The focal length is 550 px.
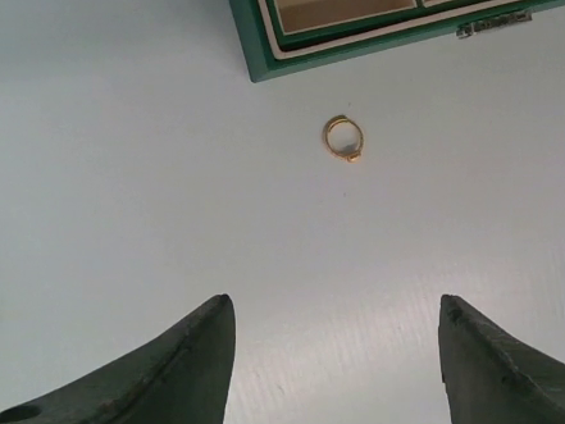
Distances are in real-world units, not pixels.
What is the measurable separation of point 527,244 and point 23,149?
0.289 meters

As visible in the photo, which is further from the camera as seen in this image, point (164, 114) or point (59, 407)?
point (164, 114)

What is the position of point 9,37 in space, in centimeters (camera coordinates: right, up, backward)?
(-12.6, 8.0, -27.3)

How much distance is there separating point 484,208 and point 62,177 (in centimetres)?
23.6

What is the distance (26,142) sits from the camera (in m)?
0.280

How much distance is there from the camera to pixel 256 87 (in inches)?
11.62

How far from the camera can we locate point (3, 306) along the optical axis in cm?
28.8

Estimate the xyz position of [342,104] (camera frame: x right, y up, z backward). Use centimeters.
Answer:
(3.4, 5.9, -30.4)

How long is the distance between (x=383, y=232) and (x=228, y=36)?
5.34 inches

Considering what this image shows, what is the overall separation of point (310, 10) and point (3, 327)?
22.4 centimetres

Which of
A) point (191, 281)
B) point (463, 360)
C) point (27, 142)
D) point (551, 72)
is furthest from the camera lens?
point (551, 72)

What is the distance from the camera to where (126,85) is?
11.20 inches

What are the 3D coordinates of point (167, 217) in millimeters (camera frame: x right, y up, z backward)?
(-59, -3, -296)

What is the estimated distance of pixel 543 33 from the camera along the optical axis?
0.319 metres

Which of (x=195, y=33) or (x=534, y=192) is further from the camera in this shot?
(x=534, y=192)

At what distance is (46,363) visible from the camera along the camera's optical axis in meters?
0.295

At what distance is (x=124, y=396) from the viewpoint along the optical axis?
0.274 feet

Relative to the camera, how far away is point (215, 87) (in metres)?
0.292

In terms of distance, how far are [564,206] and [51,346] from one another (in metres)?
0.311

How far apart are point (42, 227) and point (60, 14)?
0.102 m

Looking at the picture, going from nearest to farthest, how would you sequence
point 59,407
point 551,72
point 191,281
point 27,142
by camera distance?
point 59,407, point 27,142, point 191,281, point 551,72

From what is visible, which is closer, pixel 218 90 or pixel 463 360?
pixel 463 360

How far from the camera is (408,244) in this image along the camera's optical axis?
1.054 feet
